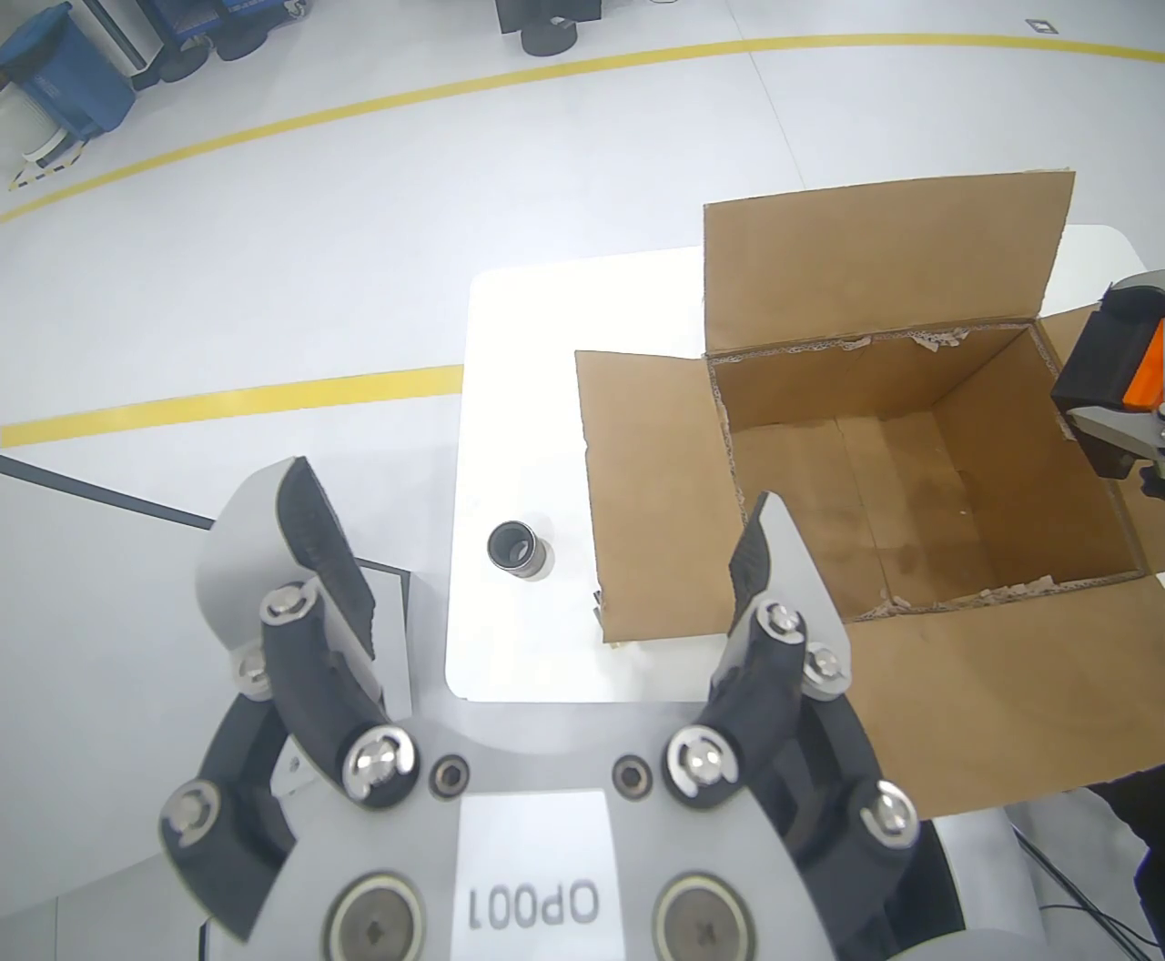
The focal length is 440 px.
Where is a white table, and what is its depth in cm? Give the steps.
Pixel: (518, 381)
Edges: (577, 260), (586, 702)
Size in the image = sqrt((586 - 577)**2 + (702 - 260)**2) = 442 px
Physical size ~ 58.4 cm
Distance from the camera = focal length * physical size / size in the image = 440 * 58.4 / 442 = 58.1 cm
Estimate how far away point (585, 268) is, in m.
0.635
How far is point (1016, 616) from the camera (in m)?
0.279
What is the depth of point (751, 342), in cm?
37.7
